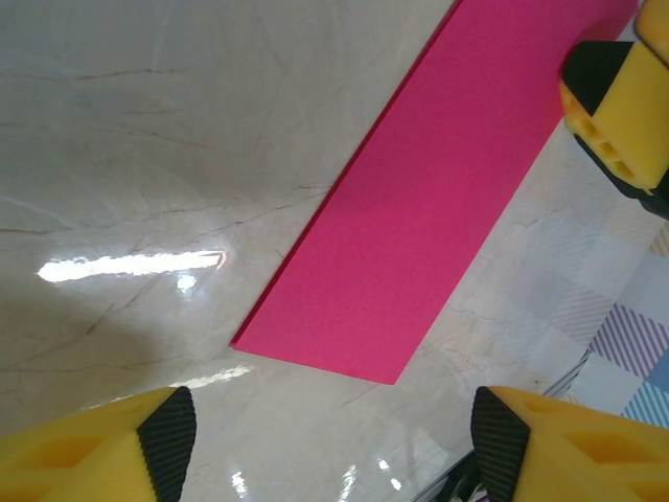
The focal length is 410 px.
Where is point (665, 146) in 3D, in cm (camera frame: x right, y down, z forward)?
(13.0, -4.1, 15.7)

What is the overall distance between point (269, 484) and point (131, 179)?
13.5 centimetres

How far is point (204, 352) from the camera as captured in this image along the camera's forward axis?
10.4 cm

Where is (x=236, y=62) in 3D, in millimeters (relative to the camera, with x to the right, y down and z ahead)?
(-17, -35, 75)

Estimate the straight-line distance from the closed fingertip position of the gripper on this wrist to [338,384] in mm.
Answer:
66

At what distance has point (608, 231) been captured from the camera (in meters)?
0.337

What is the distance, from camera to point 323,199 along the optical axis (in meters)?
0.106

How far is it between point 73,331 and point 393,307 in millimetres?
107

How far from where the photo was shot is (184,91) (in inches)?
2.82

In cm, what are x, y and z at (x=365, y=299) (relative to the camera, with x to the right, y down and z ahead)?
(1.3, 1.6, 14.1)

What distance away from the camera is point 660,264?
1.864 ft

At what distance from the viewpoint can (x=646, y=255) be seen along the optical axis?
1.907 ft

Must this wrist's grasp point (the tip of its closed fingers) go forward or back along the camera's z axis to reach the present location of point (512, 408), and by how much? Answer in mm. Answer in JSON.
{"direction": "back", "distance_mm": 17}

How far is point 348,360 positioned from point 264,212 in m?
0.078

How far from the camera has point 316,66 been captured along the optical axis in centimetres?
8.6

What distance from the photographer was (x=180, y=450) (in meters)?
0.086

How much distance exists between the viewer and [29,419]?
3.19 inches

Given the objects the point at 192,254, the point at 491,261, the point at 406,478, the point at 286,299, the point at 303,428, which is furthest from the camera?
the point at 406,478

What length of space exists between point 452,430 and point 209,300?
0.268 metres

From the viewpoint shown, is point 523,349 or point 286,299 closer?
point 286,299

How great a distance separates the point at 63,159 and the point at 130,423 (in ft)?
0.152

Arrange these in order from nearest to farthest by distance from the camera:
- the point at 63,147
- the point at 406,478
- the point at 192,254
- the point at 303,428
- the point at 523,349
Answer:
the point at 63,147, the point at 192,254, the point at 303,428, the point at 406,478, the point at 523,349

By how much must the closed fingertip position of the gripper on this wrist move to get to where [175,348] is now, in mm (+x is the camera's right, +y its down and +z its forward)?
(-37, -12, 4)

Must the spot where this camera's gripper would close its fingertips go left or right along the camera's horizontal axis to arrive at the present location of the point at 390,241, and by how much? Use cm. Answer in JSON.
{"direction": "right", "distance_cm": 1.9}

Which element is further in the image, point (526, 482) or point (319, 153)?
point (319, 153)

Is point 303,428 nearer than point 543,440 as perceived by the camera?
No

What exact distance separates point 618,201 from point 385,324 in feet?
0.853
